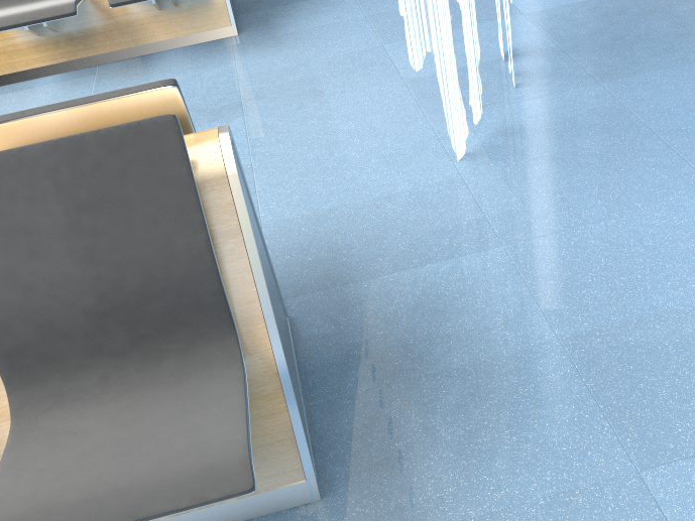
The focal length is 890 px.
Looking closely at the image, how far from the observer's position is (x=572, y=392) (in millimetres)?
2215

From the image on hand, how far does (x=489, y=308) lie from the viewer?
8.37 feet

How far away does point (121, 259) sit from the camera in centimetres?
186

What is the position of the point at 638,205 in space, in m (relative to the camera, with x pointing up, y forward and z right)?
(0.18, 2.85, 0.94)

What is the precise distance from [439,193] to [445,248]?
0.35 meters

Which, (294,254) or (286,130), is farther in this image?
(286,130)

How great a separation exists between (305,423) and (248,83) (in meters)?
2.46

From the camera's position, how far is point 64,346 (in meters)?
1.91

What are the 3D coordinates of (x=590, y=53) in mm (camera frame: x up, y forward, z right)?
(923, 3913, 1085)

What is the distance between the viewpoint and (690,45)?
12.5 ft

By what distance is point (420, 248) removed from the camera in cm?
287

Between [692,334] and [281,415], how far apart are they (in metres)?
1.10

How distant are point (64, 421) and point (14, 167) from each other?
1.73 ft

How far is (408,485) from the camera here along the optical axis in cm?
207

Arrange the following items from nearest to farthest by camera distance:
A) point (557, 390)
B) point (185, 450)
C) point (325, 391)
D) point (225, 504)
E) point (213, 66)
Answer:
point (185, 450) → point (225, 504) → point (557, 390) → point (325, 391) → point (213, 66)

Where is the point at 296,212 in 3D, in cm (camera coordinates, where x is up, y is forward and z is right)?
(17, 321, -18)

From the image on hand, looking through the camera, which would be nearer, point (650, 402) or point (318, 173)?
point (650, 402)

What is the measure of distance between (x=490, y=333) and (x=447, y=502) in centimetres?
59

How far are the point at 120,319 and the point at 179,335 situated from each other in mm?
125

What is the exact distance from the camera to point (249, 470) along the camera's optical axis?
1.65 meters

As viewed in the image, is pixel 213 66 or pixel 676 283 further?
pixel 213 66

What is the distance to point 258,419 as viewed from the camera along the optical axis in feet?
6.67

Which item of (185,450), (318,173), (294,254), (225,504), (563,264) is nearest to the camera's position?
(185,450)
